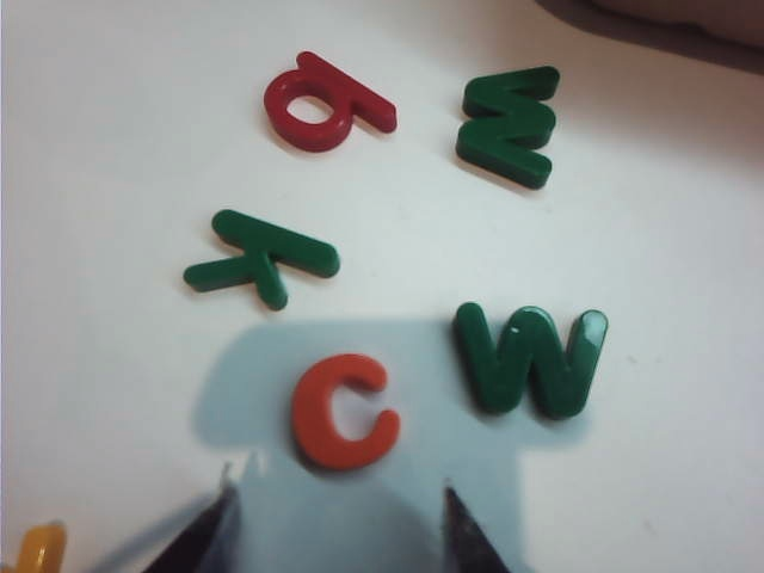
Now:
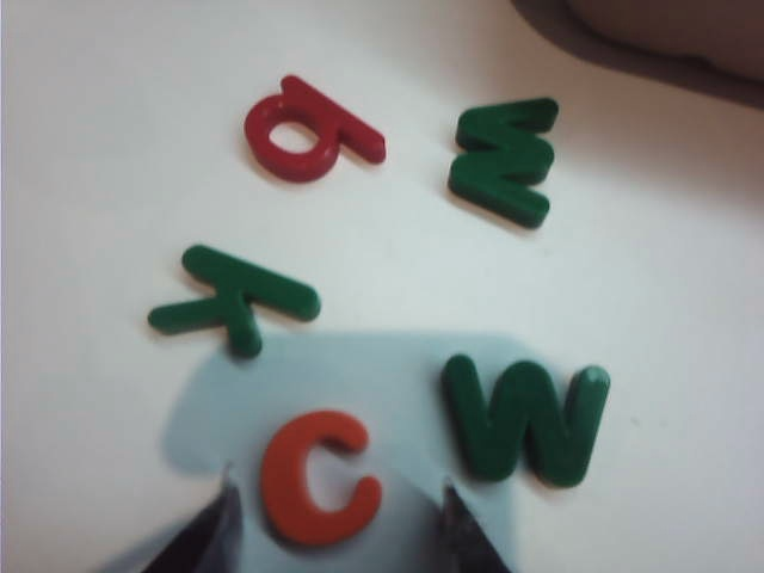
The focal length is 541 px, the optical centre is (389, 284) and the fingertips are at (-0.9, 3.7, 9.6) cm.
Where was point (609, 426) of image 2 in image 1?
[607, 364]
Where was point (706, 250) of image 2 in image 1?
[700, 204]
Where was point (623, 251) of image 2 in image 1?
[622, 207]
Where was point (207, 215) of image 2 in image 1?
[232, 183]
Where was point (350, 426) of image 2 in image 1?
[370, 367]
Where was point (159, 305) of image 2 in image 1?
[192, 264]
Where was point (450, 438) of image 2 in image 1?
[461, 378]
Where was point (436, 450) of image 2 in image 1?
[448, 389]
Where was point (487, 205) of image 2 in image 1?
[493, 168]
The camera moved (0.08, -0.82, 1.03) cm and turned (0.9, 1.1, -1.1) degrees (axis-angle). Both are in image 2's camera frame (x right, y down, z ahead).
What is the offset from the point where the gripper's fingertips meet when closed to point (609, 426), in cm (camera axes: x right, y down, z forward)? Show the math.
In image 1: (607, 364)
Lens distortion: small
Corrected for the turn = (607, 364) rotated by (-0.9, -1.1, 1.1) degrees = (594, 376)
Disparity in y = 376 - 426 = -50 px
Pixels from centre = 376 - 284 = 92 px
Depth = (focal length * move down - pixels from centre * move ahead) / disparity = (541 * (-0.82) - 92 * 1.03) / (-50) = (-443.62 - 94.76) / (-50) = -538.38 / (-50) = 10.8 cm
Right of the camera = (x - centre x) * depth / focal length = (609 - 389) * 10.8 / 541 = 4.4 cm
Down from the camera = (y - centre y) * depth / focal length = (426 - 284) * 10.8 / 541 = 2.8 cm
Offset = (right, down, depth) - fingertips = (4.4, 2.8, 10.8) - (-0.9, 3.7, 9.6) = (5.3, -0.9, 1.2) cm
Would closing now pinch that exact spot? no
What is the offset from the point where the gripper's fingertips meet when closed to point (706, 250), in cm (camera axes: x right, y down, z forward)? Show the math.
In image 1: (700, 204)
Lens distortion: small
Corrected for the turn = (700, 204) rotated by (-0.9, -1.1, 1.1) degrees = (687, 219)
Disparity in y = 219 - 250 = -31 px
Pixels from centre = 219 - 284 = -65 px
Depth = (focal length * move down - pixels from centre * move ahead) / disparity = (541 * (-0.82) - (-65) * 1.03) / (-31) = (-443.62 - (-66.95)) / (-31) = -376.67 / (-31) = 12.2 cm
Right of the camera = (x - centre x) * depth / focal length = (706 - 389) * 12.2 / 541 = 7.1 cm
Down from the camera = (y - centre y) * depth / focal length = (250 - 284) * 12.2 / 541 = -0.8 cm
Offset = (right, down, depth) - fingertips = (7.1, -0.8, 12.2) - (-0.9, 3.7, 9.6) = (8.0, -4.5, 2.6) cm
Would closing now pinch that exact spot? no
